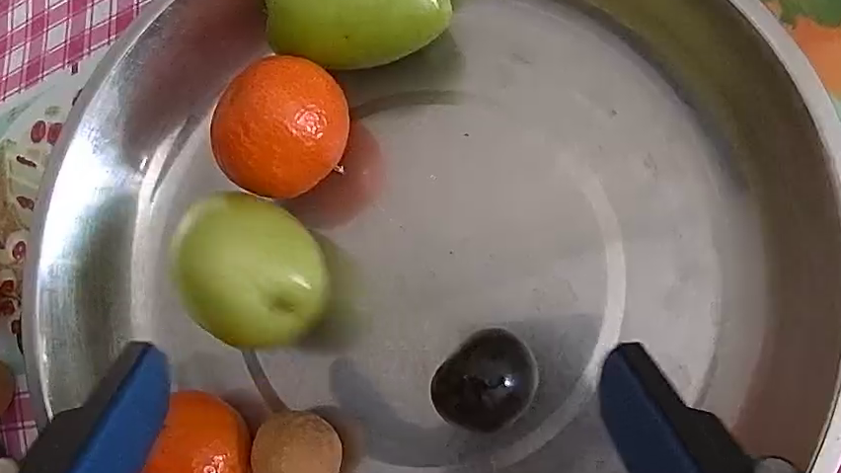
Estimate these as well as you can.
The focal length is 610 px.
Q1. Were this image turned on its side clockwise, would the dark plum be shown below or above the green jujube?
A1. Below.

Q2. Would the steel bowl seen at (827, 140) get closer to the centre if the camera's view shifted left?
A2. No.

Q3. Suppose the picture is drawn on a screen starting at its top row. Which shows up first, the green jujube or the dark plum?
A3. The green jujube.

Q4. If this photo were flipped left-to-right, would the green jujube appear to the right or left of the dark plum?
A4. Right.

